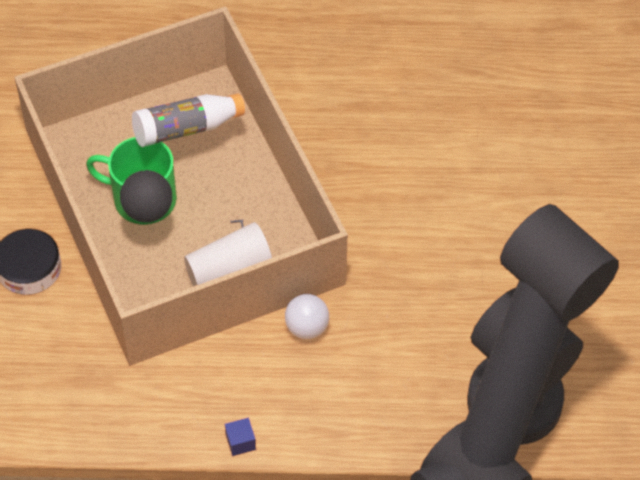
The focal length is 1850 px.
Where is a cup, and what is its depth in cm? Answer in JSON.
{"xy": [227, 255], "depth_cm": 235.0}
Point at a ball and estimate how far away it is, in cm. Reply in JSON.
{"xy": [307, 316], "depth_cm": 231.8}
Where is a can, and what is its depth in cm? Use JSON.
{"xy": [29, 261], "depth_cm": 238.0}
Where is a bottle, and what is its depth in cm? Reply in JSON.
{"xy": [184, 117], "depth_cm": 239.8}
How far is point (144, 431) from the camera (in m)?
2.29
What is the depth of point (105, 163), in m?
2.42
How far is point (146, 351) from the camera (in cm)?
232.7
